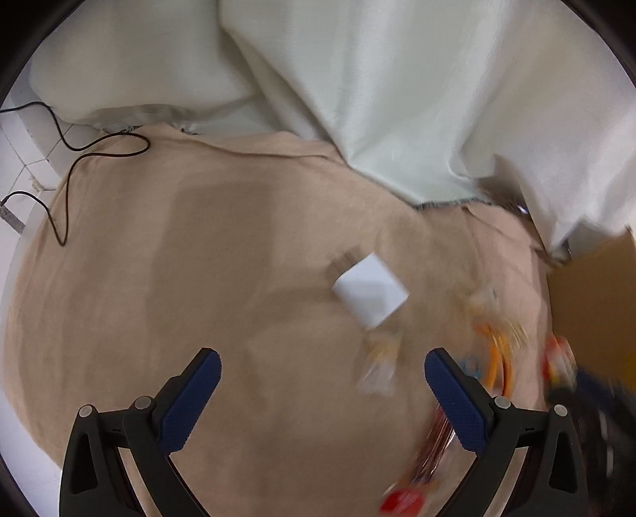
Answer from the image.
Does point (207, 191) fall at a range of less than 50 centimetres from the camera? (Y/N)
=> Y.
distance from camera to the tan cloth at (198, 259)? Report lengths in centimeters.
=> 18.8
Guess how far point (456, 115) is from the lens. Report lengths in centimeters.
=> 18.8
